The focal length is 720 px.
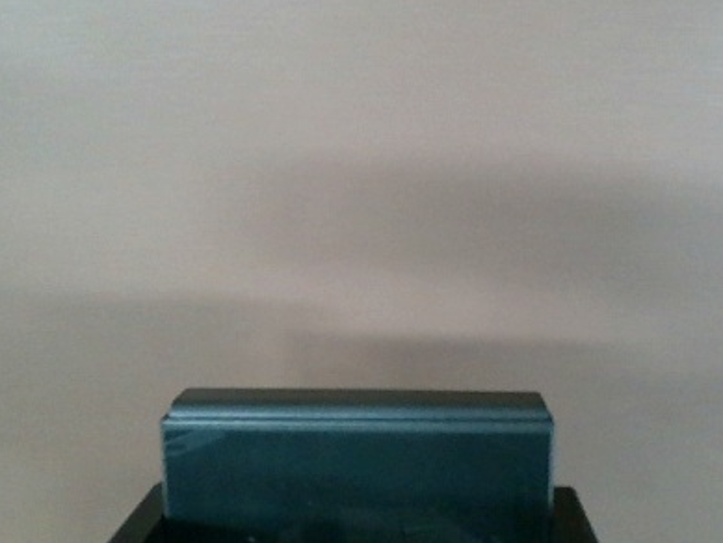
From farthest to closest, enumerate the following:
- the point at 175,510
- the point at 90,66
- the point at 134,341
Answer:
the point at 134,341, the point at 90,66, the point at 175,510

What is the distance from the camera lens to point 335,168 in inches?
8.31

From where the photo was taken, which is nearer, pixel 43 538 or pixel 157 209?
pixel 157 209

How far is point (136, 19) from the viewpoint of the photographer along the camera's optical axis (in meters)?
0.200

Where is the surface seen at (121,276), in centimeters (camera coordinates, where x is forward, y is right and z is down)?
(21.9, -7.1, 0.1)

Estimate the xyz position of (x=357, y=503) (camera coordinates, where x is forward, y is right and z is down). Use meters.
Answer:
(0.134, 0.000, 0.042)

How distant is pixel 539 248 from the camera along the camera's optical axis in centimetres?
21.7

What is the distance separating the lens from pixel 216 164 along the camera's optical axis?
0.211 meters

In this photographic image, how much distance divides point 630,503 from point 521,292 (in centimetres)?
8.6

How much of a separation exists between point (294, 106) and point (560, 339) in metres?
0.109

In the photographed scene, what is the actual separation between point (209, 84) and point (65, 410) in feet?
0.360

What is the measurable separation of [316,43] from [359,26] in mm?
13

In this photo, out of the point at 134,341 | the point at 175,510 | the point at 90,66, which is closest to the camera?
the point at 175,510

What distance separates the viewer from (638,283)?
220 mm

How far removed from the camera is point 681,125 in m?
0.208

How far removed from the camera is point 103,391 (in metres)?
0.228

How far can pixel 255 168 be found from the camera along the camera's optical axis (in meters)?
0.211

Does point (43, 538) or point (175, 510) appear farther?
point (43, 538)

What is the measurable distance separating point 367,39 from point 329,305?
3.11 inches

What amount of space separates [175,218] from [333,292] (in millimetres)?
51

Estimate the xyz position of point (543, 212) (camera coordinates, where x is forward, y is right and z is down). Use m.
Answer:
(0.214, 0.055, -0.018)

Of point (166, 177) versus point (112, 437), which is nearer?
point (166, 177)

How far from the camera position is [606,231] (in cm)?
21.6
